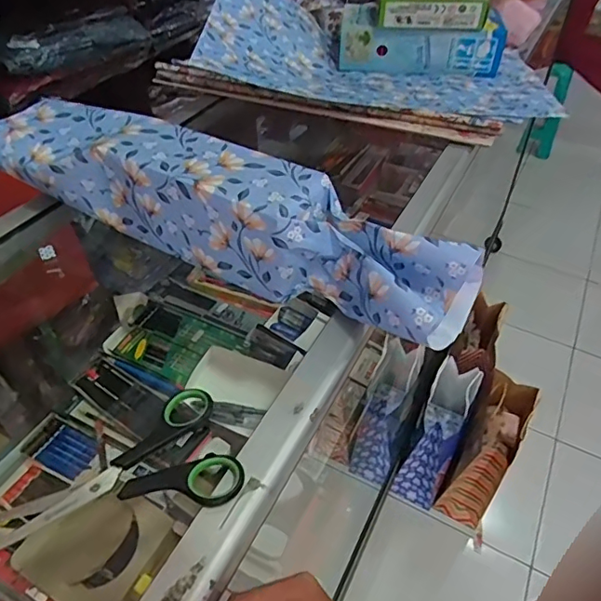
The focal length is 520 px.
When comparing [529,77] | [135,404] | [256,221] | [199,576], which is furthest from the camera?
[529,77]

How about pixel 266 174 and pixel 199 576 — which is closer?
pixel 199 576

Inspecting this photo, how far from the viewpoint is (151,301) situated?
0.719 metres

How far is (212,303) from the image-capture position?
0.717 m

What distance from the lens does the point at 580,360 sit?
70.91 inches

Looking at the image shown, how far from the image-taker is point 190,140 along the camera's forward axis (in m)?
0.451

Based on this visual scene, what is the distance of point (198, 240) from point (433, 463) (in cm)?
104.1

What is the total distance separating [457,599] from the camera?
182.5 centimetres

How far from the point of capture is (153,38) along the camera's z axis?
120.3 cm

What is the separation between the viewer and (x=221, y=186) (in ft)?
1.309

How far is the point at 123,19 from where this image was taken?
1.110m

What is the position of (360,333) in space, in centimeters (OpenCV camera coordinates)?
(4.8, 2.6, 41.8)

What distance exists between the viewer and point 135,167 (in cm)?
42.9

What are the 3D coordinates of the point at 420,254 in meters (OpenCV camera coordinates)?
(0.086, -0.033, 0.373)

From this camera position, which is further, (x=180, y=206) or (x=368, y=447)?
(x=368, y=447)

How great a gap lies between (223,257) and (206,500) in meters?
0.198

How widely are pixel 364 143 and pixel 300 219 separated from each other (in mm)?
706

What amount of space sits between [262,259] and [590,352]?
1714 millimetres

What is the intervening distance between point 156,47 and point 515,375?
156.6 cm

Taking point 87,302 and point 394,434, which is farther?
point 87,302

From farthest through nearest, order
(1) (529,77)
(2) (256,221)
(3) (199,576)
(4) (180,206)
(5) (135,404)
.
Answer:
(1) (529,77)
(5) (135,404)
(4) (180,206)
(2) (256,221)
(3) (199,576)

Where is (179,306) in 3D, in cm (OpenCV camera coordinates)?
(-16.8, 0.8, 71.7)

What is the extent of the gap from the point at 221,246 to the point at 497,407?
3.465ft
